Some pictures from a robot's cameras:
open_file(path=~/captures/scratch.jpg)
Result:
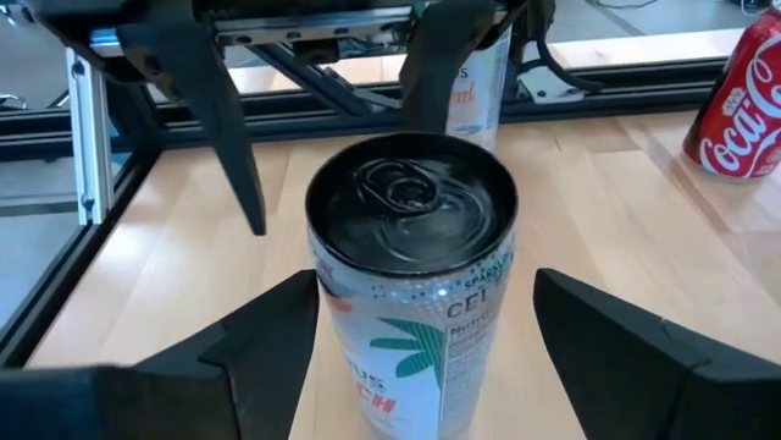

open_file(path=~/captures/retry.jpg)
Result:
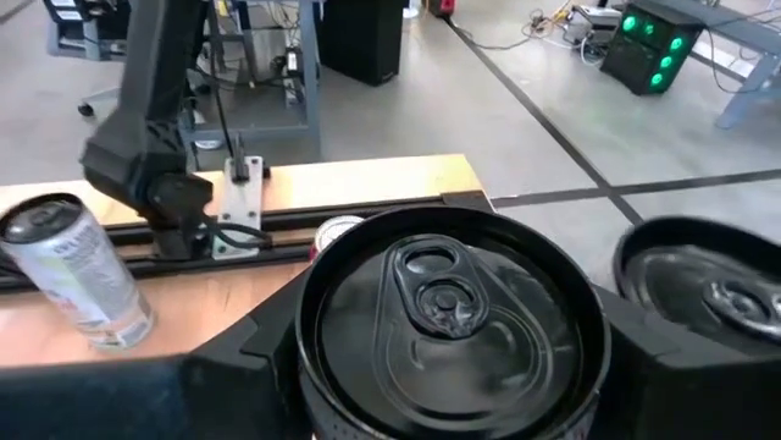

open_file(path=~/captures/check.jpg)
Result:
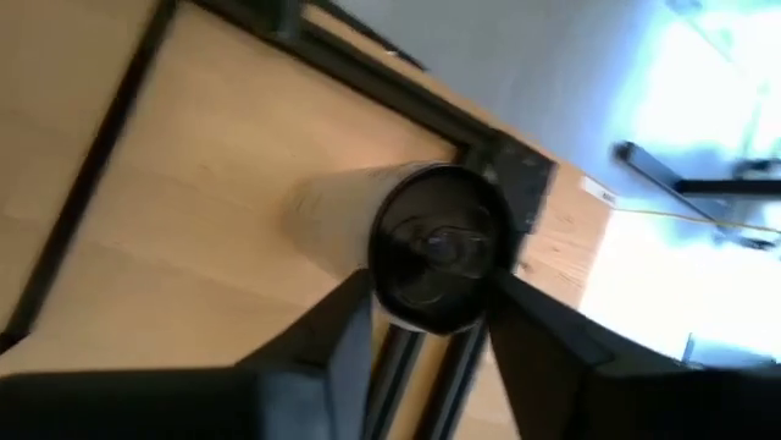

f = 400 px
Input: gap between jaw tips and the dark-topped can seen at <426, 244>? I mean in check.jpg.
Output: About 0.015 m from the dark-topped can seen at <426, 244>.
